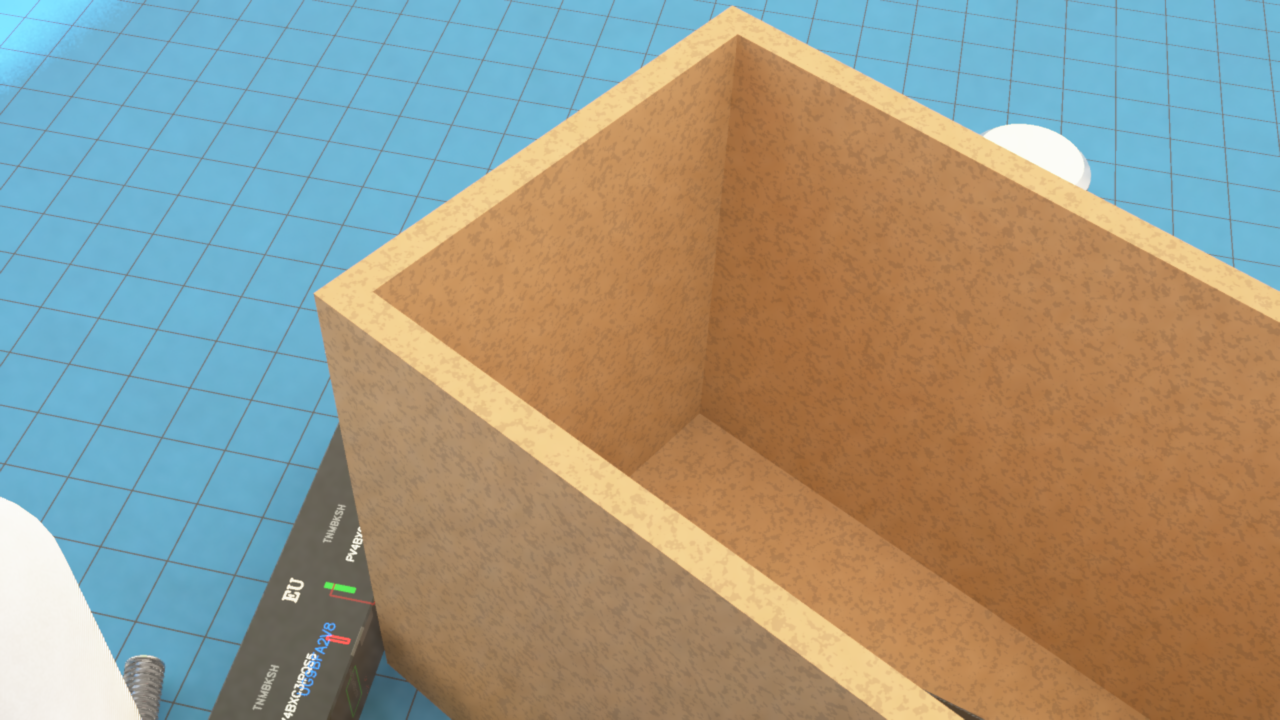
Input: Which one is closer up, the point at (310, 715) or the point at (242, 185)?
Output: point at (310, 715)
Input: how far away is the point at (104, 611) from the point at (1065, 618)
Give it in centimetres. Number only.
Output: 39.8
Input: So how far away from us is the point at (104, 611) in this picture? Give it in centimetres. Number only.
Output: 60.7
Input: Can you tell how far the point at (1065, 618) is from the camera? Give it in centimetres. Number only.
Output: 58.6
